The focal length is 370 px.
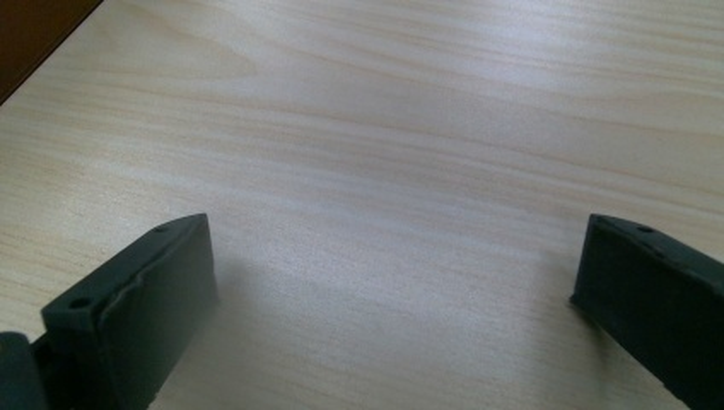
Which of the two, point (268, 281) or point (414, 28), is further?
point (414, 28)

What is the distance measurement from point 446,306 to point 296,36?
11.0cm

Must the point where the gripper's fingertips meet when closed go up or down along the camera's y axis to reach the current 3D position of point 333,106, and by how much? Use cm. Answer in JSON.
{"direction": "up", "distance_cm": 3.9}

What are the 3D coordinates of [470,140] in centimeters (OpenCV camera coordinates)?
(3.5, -2.0, 11.9)

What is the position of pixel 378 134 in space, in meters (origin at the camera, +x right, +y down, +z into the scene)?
(0.005, -0.023, 0.120)

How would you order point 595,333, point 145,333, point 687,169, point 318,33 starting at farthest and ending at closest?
1. point 318,33
2. point 687,169
3. point 595,333
4. point 145,333

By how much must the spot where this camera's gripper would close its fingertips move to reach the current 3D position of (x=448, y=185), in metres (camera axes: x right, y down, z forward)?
(0.017, -0.012, -0.001)

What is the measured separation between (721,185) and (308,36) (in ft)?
0.474

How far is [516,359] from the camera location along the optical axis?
3.56 inches

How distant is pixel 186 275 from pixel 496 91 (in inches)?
4.41

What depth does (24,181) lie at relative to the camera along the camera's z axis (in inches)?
4.39

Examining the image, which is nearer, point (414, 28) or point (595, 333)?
point (595, 333)

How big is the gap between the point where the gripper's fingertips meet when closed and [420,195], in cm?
1.3

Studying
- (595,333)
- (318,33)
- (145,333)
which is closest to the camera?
(145,333)

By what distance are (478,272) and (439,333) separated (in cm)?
2.0

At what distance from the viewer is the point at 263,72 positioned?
13.2 centimetres

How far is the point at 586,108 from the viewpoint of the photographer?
0.125 metres

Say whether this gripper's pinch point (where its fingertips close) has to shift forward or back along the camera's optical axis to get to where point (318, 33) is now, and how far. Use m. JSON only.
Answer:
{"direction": "forward", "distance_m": 0.028}

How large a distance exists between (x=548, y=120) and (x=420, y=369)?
90mm

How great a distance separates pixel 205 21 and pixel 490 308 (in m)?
0.144

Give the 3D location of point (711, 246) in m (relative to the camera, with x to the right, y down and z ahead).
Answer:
(0.098, 0.012, 0.104)

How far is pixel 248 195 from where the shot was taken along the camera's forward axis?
110 mm

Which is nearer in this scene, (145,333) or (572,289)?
(145,333)

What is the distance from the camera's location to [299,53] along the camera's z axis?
0.446 feet

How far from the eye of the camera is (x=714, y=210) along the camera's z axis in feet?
0.357

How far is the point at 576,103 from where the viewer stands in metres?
0.126

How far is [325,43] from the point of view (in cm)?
13.8
